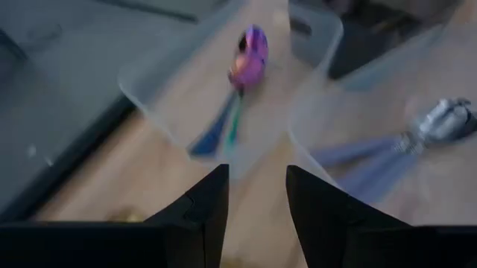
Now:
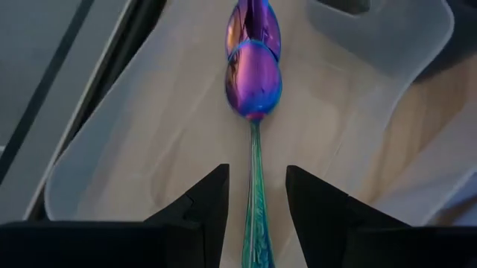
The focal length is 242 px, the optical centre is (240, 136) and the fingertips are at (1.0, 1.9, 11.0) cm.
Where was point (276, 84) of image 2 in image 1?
[258, 72]
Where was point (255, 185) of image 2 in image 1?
[232, 117]
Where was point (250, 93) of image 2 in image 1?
[240, 73]
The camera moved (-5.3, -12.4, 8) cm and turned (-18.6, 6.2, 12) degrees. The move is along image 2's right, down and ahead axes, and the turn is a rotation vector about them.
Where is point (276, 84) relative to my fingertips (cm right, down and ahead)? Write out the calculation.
Same point in image 1: (258, 72)
Lens distortion: small
With the camera's turn undone = (258, 72) rotated by (18.6, -6.2, -12) degrees = (207, -23)
Shift in y = -23 - 84 = -107 px
Pixels from centre = -23 - 136 = -159 px
Depth = (focal length * move down - pixels from centre * move ahead) / shift = (242 * (-12.4) - (-159) * 8) / (-107) = (-3000.8 - (-1272)) / (-107) = -1728.8 / (-107) = 16.2 cm
Right of the camera = (x - centre x) * depth / focal length = (276 - 240) * 16.2 / 242 = 2.4 cm
Down from the camera = (y - centre y) * depth / focal length = (84 - 136) * 16.2 / 242 = -3.5 cm
From the fingertips = (right, down, depth) - fingertips = (2.4, -3.5, 16.2) - (1.0, 1.9, 11.0) = (1.4, -5.4, 5.2) cm
Would the fingertips close on that exact spot? no
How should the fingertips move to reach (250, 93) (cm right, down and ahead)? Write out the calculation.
Same point in image 1: (240, 73)
Lens distortion: small
With the camera's turn undone = (240, 73) rotated by (18.6, -6.2, -12) degrees = (187, -18)
Shift in y = -18 - 93 = -111 px
Pixels from centre = -18 - 136 = -154 px
Depth = (focal length * move down - pixels from centre * move ahead) / shift = (242 * (-12.4) - (-154) * 8) / (-111) = (-3000.8 - (-1232)) / (-111) = -1768.8 / (-111) = 15.9 cm
Right of the camera = (x - centre x) * depth / focal length = (250 - 240) * 15.9 / 242 = 0.7 cm
Down from the camera = (y - centre y) * depth / focal length = (93 - 136) * 15.9 / 242 = -2.8 cm
From the fingertips = (right, down, depth) - fingertips = (0.7, -2.8, 15.9) - (1.0, 1.9, 11.0) = (-0.3, -4.7, 4.9) cm
Would the fingertips close on that exact spot? no
